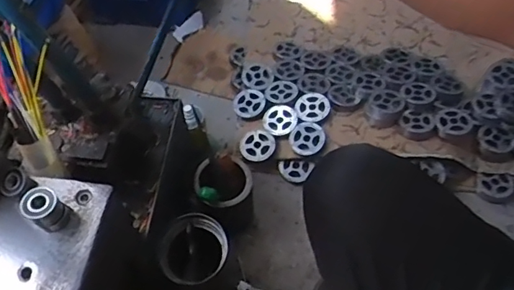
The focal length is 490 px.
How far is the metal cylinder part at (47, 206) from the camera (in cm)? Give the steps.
Endpoints: (22, 195), (67, 223)
True span ≈ 6.0 cm
Apparent span = √((67 - 22)² + (223 - 195)²) = 53 px
Depth = focal length × true span / apparent span = 490 × 6.0 / 53 = 55.5 cm
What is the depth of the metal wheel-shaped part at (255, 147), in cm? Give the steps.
Endpoints: (239, 145), (276, 145)
True span ≈ 8.2 cm
Apparent span = 276 - 239 = 37 px
Depth = focal length × true span / apparent span = 490 × 8.2 / 37 = 108.6 cm
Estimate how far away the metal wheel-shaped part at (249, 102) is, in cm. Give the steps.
Endpoints: (232, 103), (266, 103)
True span ≈ 8.0 cm
Apparent span = 266 - 232 = 34 px
Depth = focal length × true span / apparent span = 490 × 8.0 / 34 = 115.3 cm
